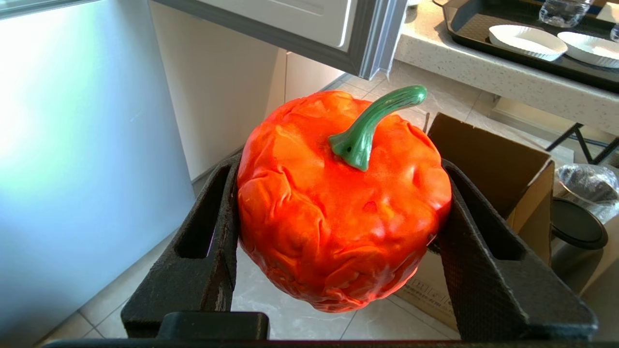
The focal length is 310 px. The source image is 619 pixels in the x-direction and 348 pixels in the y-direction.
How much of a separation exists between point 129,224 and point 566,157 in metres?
2.24

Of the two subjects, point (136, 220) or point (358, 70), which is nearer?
point (358, 70)

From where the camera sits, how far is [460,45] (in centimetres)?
45.4

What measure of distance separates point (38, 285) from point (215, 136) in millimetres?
665

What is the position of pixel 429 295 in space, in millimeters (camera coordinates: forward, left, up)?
(947, -375, -371)

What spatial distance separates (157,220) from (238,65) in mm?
596

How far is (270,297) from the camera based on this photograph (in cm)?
101.7

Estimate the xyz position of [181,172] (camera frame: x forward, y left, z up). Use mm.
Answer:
(1006, 414, 8)

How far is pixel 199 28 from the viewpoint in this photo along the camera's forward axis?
87.8cm

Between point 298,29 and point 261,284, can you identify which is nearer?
point 298,29

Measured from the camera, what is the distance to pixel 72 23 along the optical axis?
0.58m

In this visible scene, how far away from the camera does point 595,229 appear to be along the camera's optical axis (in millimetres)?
1002

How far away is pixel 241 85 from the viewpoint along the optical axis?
1154 millimetres

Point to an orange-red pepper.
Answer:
[338,203]

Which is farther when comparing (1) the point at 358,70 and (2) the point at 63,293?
(2) the point at 63,293

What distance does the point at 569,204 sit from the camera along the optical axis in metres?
1.07

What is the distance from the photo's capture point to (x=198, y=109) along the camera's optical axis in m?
1.03

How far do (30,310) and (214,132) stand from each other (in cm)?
71.7
